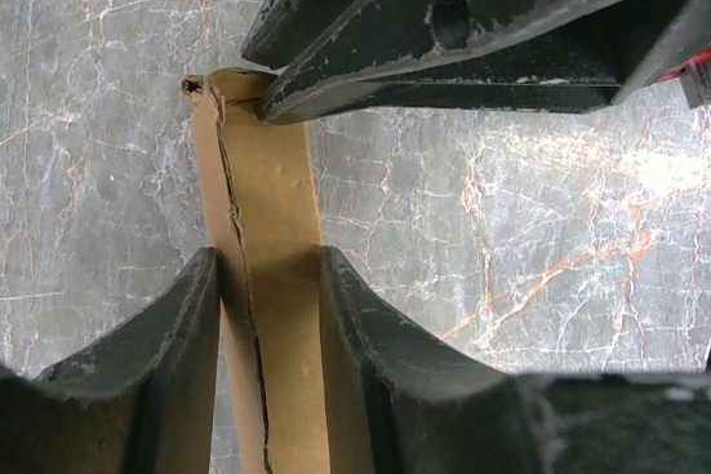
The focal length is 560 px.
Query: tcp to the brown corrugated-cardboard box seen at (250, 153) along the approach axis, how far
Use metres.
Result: ~0.020 m
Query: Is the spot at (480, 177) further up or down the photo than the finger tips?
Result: up
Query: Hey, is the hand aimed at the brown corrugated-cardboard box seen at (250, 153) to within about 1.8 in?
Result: yep
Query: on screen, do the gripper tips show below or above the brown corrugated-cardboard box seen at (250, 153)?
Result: below
